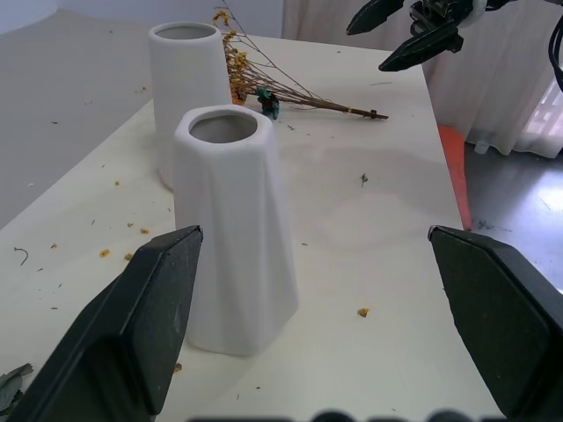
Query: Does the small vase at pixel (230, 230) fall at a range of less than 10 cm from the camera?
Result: No
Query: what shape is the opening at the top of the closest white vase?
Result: round
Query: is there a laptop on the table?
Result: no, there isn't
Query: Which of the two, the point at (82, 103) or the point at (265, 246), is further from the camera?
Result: The point at (82, 103)
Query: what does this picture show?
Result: two white vases and a bunch of dried flowers sit on a white table scattered with small bits, with a gripper's dark jaws on either side in the foreground and another dark gripper at the top right.
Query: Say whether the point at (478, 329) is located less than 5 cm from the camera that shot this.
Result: No
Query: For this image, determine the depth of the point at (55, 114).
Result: 43.7 cm
